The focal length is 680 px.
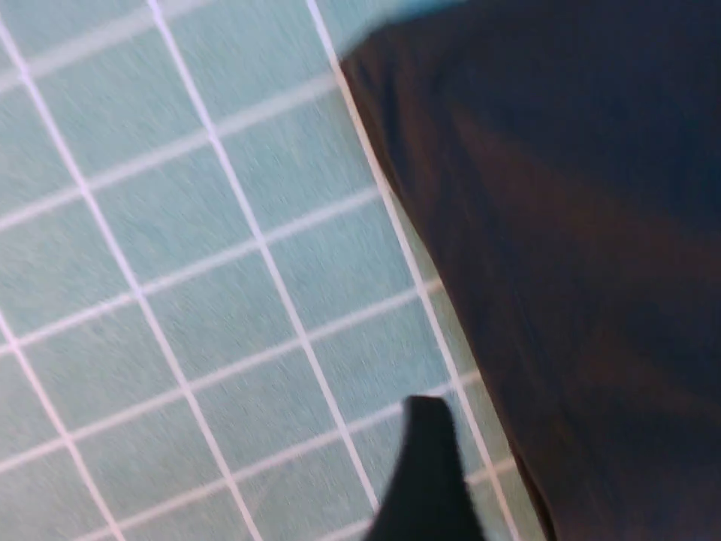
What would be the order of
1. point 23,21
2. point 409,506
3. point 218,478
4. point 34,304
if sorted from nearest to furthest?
point 409,506 → point 23,21 → point 34,304 → point 218,478

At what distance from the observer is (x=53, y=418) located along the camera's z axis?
0.806 feet

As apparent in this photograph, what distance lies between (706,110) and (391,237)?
0.377ft

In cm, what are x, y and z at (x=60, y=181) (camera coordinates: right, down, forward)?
(-10.1, -3.0, 22.8)

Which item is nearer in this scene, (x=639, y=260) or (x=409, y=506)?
(x=409, y=506)

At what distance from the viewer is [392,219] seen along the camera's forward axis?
0.798ft

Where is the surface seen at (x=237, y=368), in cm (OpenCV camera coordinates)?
(-4.5, 3.6, 24.9)

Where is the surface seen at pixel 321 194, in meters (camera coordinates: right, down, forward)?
(-0.014, -0.027, 0.238)

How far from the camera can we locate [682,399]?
0.852 ft

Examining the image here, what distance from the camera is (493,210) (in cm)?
23.6

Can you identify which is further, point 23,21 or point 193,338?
point 193,338

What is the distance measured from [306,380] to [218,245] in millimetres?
60

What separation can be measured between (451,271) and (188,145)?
0.101 metres

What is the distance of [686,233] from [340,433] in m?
0.143

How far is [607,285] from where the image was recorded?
241 mm

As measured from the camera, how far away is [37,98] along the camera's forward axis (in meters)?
0.221

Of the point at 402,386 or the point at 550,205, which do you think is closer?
the point at 550,205

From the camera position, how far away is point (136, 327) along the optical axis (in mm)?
242

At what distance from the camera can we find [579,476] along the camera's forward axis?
26.5cm

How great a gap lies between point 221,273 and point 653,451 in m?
0.177

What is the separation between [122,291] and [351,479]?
112 mm

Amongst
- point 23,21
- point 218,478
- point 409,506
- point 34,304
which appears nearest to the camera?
point 409,506

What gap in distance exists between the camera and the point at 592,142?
0.770 feet
